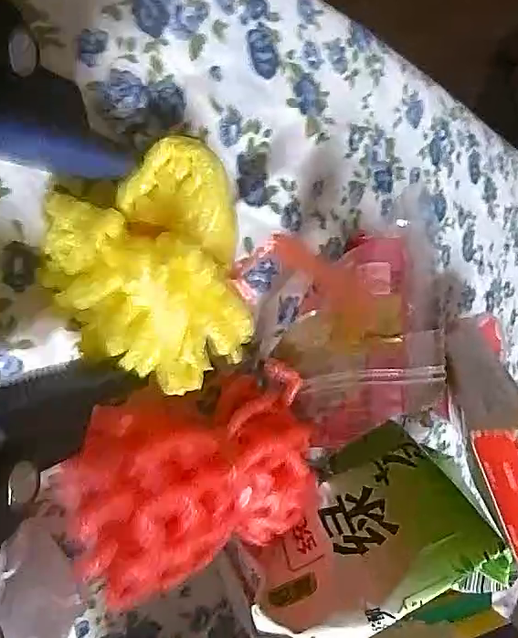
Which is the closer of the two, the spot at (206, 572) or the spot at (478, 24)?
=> spot at (206, 572)
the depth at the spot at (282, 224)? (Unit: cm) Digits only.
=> 18.2
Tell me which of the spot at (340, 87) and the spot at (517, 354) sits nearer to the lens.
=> spot at (340, 87)
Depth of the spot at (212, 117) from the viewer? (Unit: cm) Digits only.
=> 15.5
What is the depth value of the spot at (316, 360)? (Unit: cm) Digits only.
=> 15.2
